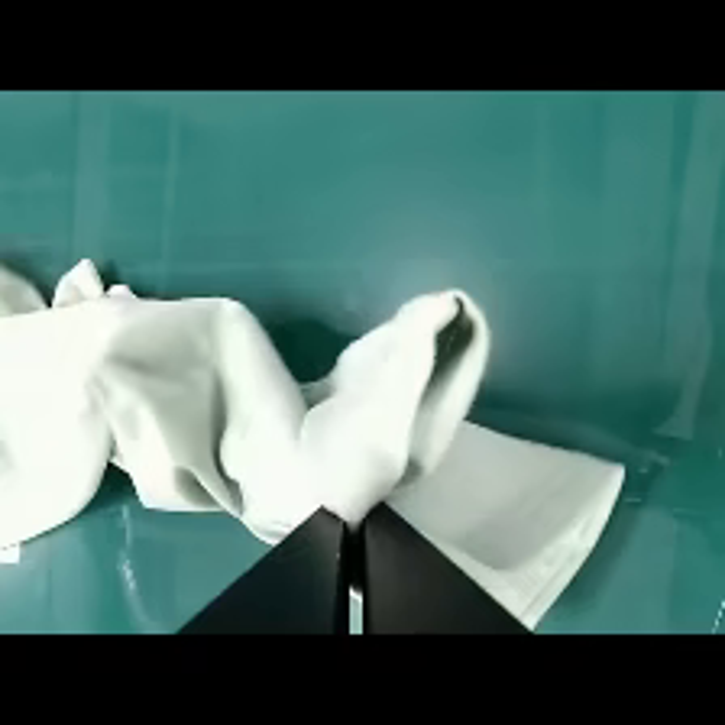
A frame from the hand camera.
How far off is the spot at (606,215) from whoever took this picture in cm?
30.6 centimeters or so.
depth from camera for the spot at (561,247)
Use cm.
The camera is 31.2 centimeters from the spot at (561,247).
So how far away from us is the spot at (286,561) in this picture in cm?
Depth: 12.7 centimeters.
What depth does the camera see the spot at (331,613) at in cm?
I'd say 11.5 centimeters.
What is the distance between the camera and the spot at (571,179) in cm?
It's roughly 31.1 centimeters from the lens.
